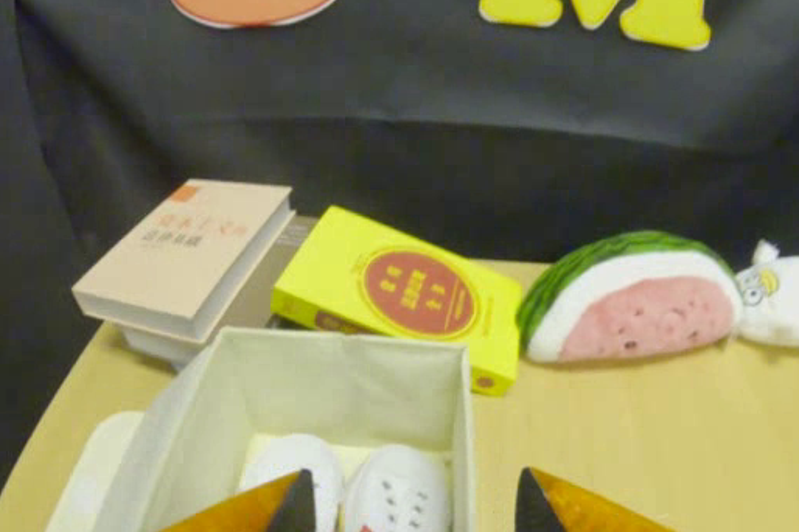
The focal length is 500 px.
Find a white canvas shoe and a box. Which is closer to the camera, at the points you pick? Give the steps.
White canvas shoe: pixel (395, 498), depth: about 32.9 cm
Box: pixel (367, 280), depth: about 49.0 cm
Compare the depths: 32.9 < 49.0
Closer to the camera: white canvas shoe
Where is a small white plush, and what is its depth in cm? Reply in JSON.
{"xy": [796, 316], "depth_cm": 51.4}
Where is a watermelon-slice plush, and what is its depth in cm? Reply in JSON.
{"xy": [638, 296], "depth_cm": 49.9}
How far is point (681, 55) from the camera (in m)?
0.580
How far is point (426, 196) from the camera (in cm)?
71.2
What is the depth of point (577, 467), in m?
0.421
